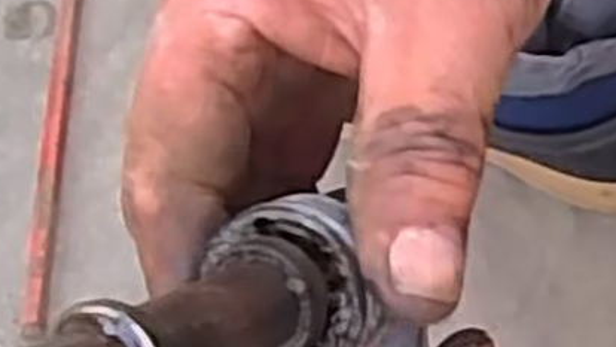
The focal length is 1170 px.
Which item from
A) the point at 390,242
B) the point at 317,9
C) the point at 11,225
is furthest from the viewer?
the point at 11,225

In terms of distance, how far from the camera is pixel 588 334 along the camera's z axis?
0.70 meters

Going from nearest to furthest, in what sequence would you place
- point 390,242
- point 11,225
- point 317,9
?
point 390,242 < point 317,9 < point 11,225

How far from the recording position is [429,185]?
0.684 feet

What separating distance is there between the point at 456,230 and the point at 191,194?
52 millimetres

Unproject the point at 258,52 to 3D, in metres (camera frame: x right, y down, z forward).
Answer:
(-0.010, -0.024, 0.230)

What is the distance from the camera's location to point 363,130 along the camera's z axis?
21.4 cm

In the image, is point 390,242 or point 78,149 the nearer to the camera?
point 390,242

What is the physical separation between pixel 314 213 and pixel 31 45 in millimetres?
551

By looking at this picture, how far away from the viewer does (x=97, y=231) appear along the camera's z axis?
70.6cm

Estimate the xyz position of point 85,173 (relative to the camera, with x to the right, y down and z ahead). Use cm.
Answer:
(-13.6, 0.0, 71.1)

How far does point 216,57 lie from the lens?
0.740 ft

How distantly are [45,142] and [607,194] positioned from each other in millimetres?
339

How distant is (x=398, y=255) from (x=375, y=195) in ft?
0.04

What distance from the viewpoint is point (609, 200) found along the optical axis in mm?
704

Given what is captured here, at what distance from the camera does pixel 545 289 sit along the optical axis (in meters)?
0.71

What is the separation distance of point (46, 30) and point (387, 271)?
56.6 centimetres

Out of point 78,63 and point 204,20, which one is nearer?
point 204,20

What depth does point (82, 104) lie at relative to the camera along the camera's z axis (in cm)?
71.7

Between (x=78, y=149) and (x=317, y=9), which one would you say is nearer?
(x=317, y=9)

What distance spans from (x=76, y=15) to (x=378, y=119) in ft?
1.80

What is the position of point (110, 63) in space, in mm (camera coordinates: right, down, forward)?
(-123, -69, 728)

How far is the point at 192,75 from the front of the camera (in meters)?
0.23
